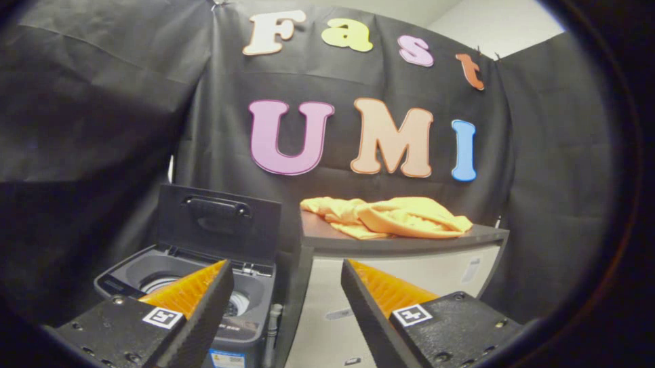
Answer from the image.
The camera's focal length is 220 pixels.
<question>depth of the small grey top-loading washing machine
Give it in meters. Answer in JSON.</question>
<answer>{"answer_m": 0.312}</answer>
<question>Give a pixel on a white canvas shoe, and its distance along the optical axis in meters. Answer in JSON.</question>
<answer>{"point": null, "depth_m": null}</answer>
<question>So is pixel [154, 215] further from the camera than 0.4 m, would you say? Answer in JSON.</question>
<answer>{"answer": true}</answer>
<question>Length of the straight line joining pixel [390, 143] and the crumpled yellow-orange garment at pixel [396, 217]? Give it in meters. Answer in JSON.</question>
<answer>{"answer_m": 0.537}</answer>
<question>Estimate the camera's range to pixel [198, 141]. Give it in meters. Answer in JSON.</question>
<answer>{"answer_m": 0.669}</answer>
